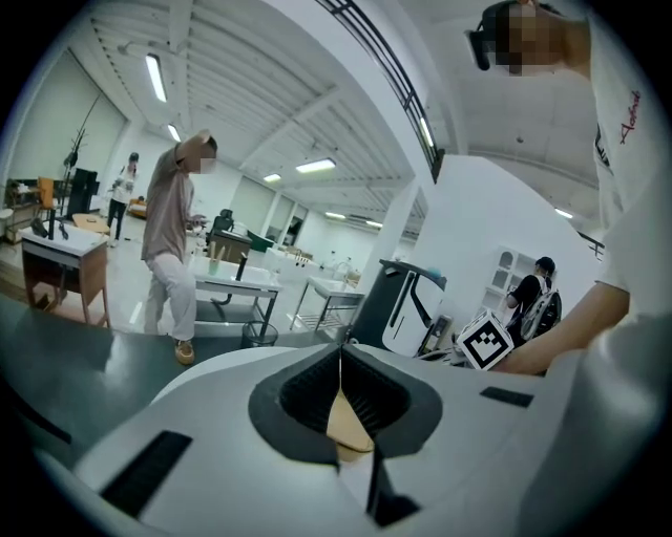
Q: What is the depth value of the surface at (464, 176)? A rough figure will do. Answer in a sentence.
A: The distance between the lens and the surface at (464, 176) is 229 cm.
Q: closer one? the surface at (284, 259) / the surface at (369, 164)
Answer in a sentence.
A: Comparing how far the surface at (284, 259) and the surface at (369, 164) are from the camera, the nearer is the surface at (369, 164).
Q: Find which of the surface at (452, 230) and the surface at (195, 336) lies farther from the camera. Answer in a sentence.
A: Of the pair the surface at (452, 230) and the surface at (195, 336), the one farther out is the surface at (452, 230).
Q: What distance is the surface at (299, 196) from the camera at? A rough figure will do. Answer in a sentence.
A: Along the camera's viewing axis, the surface at (299, 196) is 530 cm out.
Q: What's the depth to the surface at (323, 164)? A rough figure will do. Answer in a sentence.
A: Seen from the camera, the surface at (323, 164) lies at a depth of 253 cm.
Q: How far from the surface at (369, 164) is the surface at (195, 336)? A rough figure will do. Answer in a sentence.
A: The direct distance between the surface at (195, 336) and the surface at (369, 164) works out to 332 cm.
